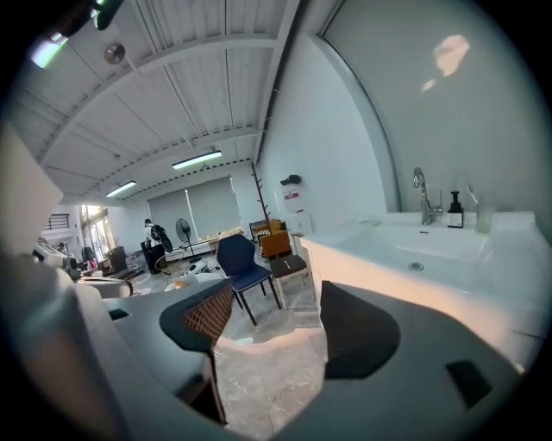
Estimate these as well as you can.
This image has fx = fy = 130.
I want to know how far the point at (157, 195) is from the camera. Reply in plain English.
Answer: From the viewpoint of this photo, the point at (157, 195) is 3.67 m away.
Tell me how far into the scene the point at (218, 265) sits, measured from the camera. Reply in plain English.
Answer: From the viewpoint of this photo, the point at (218, 265) is 2.91 m away.
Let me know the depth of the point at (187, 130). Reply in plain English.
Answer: Relative to the camera, the point at (187, 130) sits at a depth of 2.01 m.
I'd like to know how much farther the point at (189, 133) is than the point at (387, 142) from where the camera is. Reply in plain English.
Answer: With the point at (387, 142) set to zero depth, the point at (189, 133) sits at 1.48 m.
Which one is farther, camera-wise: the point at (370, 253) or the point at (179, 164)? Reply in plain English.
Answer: Comparing the point at (370, 253) with the point at (179, 164), the object at greater depth is the point at (179, 164).
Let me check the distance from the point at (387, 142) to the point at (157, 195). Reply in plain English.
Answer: The distance from the point at (387, 142) to the point at (157, 195) is 5.83 m.
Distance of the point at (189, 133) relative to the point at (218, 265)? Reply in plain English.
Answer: As the crow flies, the point at (218, 265) to the point at (189, 133) is 3.04 m.
